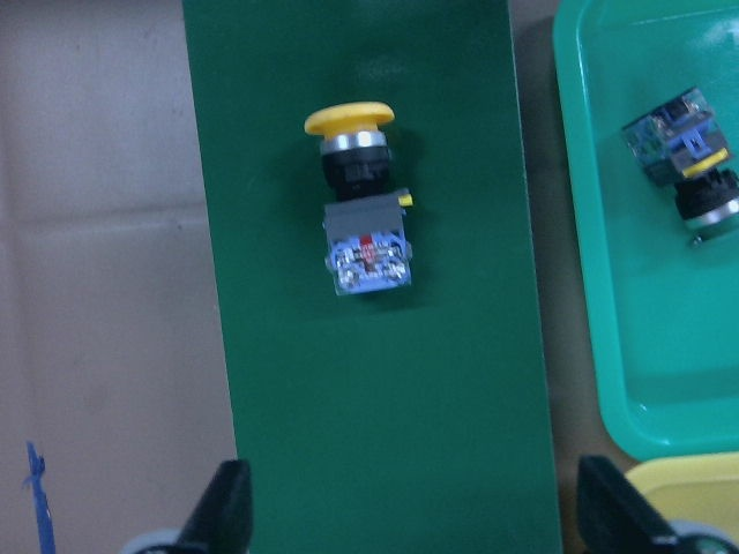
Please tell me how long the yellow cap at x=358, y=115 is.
roughly 3.7 centimetres
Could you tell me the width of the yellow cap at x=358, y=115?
roughly 1.1 centimetres
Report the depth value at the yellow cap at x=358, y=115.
roughly 22.3 centimetres
